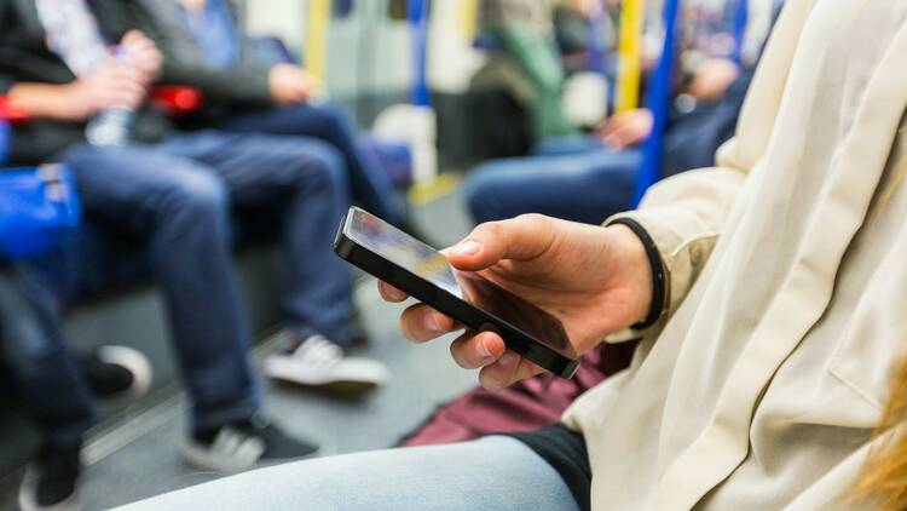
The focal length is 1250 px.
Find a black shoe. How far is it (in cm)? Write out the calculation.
Location: (244, 447)
Endpoints: (182, 449), (317, 446)
Span in pixels = sqrt((317 - 182)^2 + (449 - 446)^2) = 135 px
Real span: about 22.3 cm
Depth = focal length * real span / span in pixels = 1250 * 22.3 / 135 = 206.5 cm
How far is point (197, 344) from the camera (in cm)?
204.7
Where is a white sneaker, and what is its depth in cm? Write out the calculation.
Location: (325, 367)
Endpoints: (265, 360), (387, 374)
Span in pixels = sqrt((387 - 265)^2 + (374 - 360)^2) = 123 px
Real span: about 23.7 cm
Depth = focal length * real span / span in pixels = 1250 * 23.7 / 123 = 240.9 cm
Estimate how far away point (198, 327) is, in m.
2.047
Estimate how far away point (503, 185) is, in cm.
255.6
